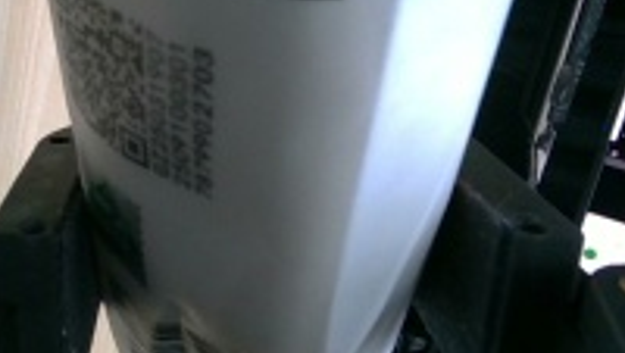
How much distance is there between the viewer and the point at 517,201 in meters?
0.086

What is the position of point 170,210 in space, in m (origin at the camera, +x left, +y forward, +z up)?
(0.015, 0.070, -0.004)

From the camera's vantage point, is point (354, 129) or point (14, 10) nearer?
point (354, 129)

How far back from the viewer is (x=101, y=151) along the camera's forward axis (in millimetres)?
72

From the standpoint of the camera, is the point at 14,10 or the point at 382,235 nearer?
the point at 382,235

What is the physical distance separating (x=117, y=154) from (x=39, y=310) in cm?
2.0

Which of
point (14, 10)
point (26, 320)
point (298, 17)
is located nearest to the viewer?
point (298, 17)

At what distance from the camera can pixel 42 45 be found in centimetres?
22.4

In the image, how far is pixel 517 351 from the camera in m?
0.083

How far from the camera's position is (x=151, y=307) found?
82 mm

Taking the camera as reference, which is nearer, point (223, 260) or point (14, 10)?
point (223, 260)

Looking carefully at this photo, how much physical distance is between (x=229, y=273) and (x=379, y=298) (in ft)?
0.057

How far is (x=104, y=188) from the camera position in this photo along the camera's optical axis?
75 mm

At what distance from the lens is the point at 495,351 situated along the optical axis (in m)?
0.083

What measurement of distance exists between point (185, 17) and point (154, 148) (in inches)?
0.63

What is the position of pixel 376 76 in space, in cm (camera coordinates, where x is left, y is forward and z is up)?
(-0.5, 5.6, 0.8)

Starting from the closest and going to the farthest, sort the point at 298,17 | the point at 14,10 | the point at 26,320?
1. the point at 298,17
2. the point at 26,320
3. the point at 14,10

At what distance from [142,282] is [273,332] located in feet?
0.058

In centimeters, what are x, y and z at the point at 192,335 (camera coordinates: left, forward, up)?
(1.4, 8.1, -1.9)

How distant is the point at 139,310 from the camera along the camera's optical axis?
84mm

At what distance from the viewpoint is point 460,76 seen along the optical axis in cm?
6.5
